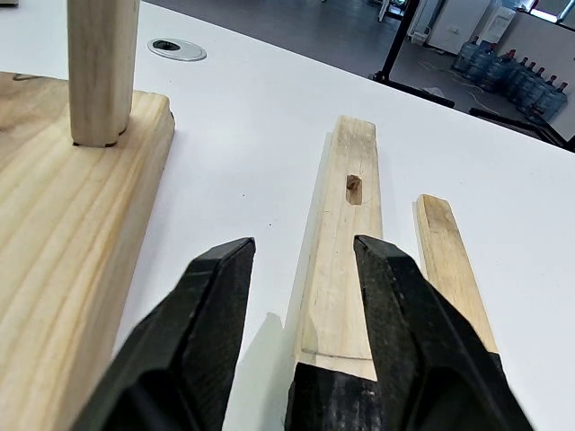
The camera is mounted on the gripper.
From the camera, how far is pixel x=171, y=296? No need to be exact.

6 cm

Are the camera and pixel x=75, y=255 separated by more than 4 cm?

Yes

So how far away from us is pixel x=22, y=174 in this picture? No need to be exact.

12 cm

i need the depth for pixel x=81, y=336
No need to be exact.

9 cm

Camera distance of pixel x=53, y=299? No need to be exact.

9 cm

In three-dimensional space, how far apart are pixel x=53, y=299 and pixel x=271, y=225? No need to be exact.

11 cm

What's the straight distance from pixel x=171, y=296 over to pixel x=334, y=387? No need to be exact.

7 cm

